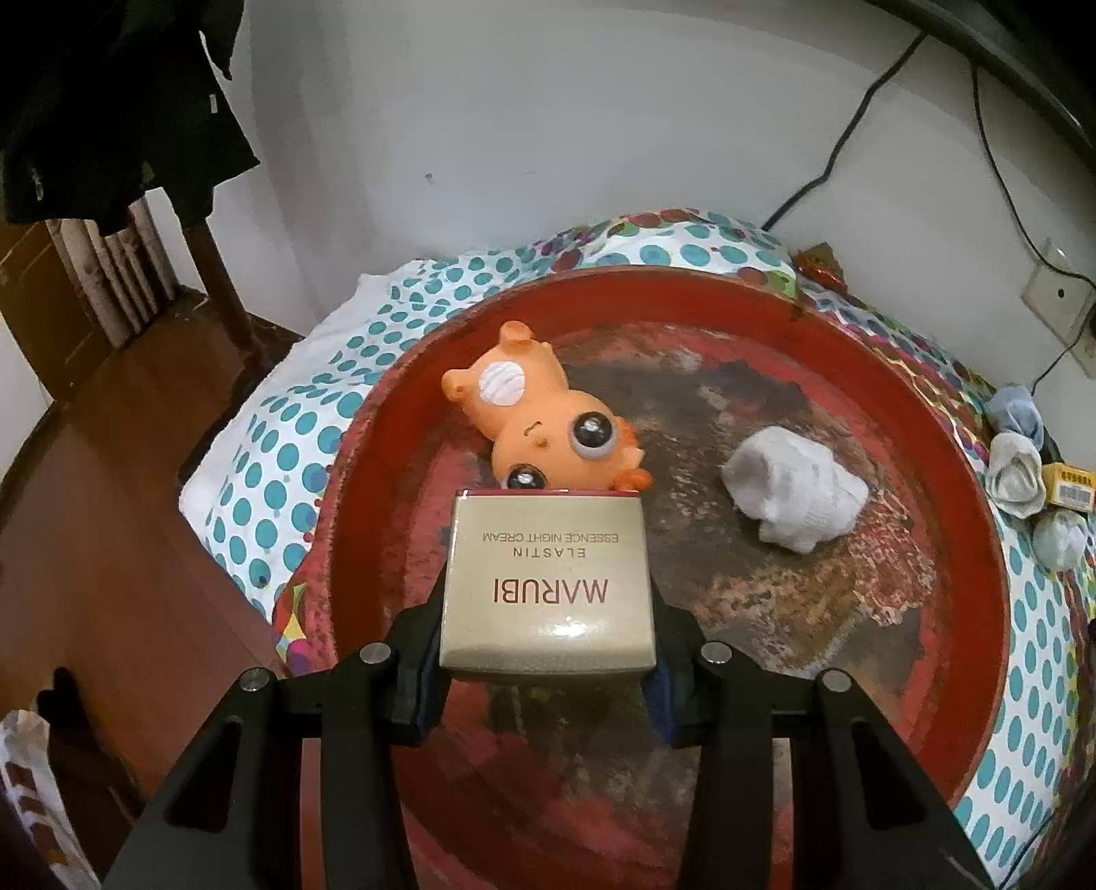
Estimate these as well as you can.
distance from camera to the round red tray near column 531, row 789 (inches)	4.3
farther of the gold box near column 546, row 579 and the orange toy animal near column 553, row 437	orange toy animal
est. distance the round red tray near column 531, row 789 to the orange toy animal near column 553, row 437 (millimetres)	121
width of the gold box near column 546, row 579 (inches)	1.7
